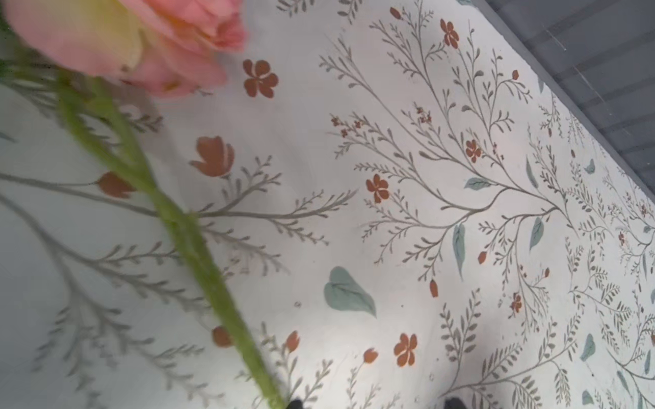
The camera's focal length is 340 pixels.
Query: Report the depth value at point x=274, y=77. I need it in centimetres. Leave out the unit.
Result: 16.1
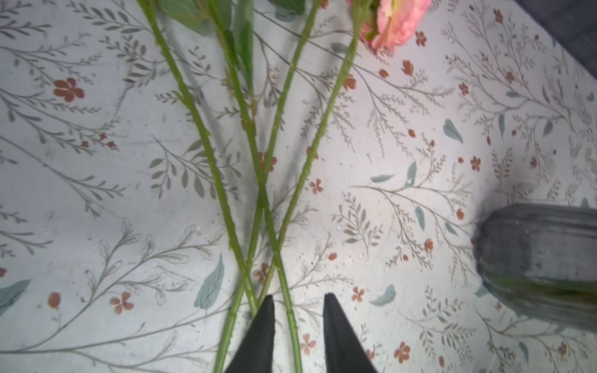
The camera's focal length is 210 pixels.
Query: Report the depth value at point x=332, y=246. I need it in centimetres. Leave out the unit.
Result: 17.4
